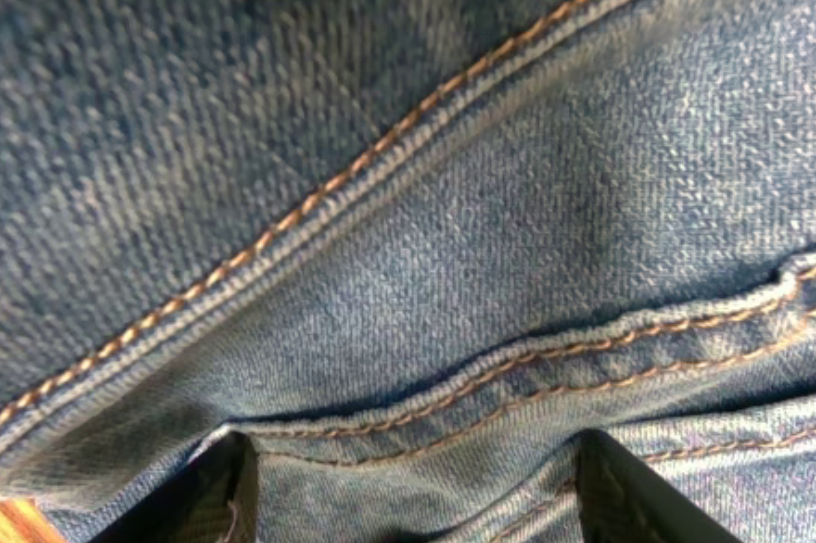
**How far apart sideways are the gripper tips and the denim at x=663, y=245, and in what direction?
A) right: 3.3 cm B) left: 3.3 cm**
A

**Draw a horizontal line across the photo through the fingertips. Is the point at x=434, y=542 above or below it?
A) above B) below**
B

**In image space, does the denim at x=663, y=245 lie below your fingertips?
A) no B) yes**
A

